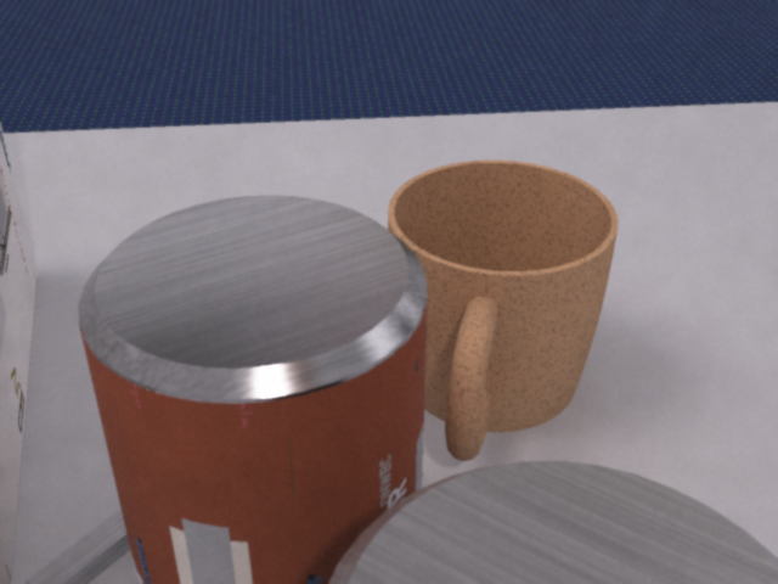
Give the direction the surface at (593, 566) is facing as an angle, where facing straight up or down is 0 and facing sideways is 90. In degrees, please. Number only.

0

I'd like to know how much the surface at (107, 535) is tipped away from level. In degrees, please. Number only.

0

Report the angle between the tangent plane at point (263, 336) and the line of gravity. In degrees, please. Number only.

90

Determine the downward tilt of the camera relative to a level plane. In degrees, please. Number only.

35

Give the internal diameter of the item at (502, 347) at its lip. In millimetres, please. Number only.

70

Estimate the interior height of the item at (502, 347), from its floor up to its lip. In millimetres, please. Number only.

60

